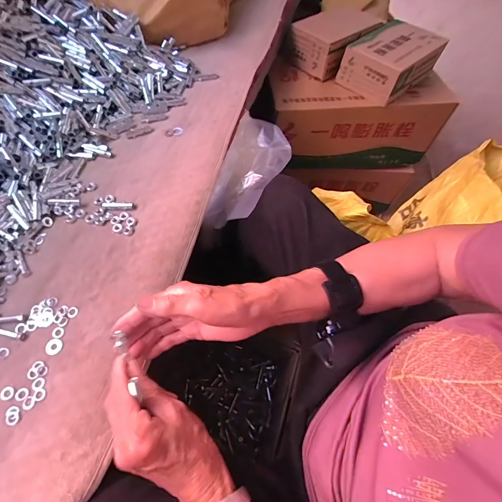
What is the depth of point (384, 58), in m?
0.638
